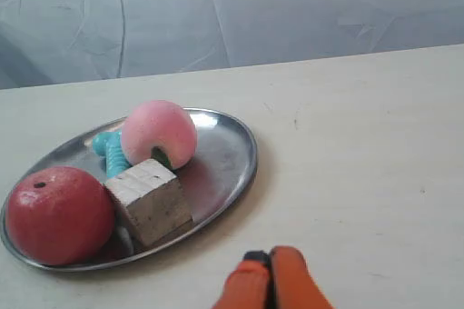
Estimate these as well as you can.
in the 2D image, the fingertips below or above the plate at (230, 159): below
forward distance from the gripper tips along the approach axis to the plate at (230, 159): 14.2 in
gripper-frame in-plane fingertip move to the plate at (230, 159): 1.7 in left, then 3.8 in down
